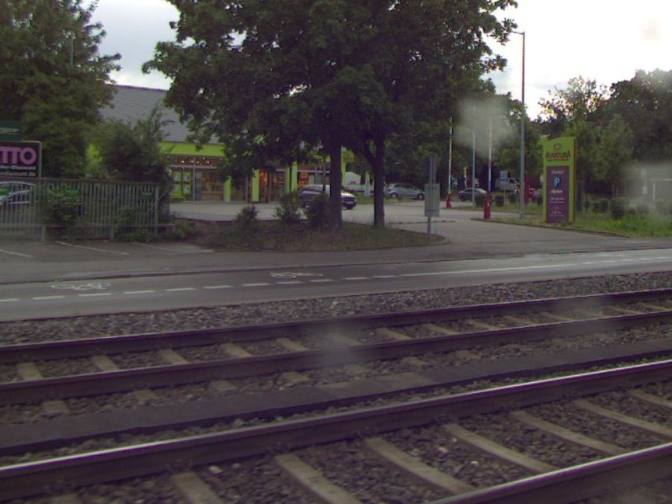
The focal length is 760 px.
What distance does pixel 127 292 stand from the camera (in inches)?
457

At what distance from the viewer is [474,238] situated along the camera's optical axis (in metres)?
23.5

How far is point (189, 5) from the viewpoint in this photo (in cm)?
1839

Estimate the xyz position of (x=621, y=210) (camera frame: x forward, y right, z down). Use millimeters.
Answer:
(35779, 13469, -1905)

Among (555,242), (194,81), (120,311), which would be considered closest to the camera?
(120,311)

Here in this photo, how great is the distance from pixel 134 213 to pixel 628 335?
19993 mm

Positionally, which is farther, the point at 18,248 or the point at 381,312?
the point at 18,248

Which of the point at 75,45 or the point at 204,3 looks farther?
the point at 75,45

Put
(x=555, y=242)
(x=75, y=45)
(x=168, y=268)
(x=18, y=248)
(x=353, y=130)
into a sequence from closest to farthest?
(x=168, y=268)
(x=18, y=248)
(x=555, y=242)
(x=353, y=130)
(x=75, y=45)

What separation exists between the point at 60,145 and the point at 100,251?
15.6 meters

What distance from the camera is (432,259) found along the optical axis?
17918 millimetres

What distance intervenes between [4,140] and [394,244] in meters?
12.1

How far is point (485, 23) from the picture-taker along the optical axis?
74.2 feet

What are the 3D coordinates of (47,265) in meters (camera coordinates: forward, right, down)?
(16.01, -5.98, 0.26)

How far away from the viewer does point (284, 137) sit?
79.8 feet

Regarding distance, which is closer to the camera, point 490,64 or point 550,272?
point 550,272

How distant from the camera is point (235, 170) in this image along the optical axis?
24993 millimetres

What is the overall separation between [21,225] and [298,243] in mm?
11178

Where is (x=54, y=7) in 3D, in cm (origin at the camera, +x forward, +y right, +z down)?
(3758, -1406, -1175)

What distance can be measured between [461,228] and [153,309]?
61.7 ft

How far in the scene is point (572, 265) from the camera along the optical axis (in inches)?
600

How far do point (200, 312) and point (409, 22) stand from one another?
40.7ft

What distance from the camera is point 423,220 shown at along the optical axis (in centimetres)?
2921
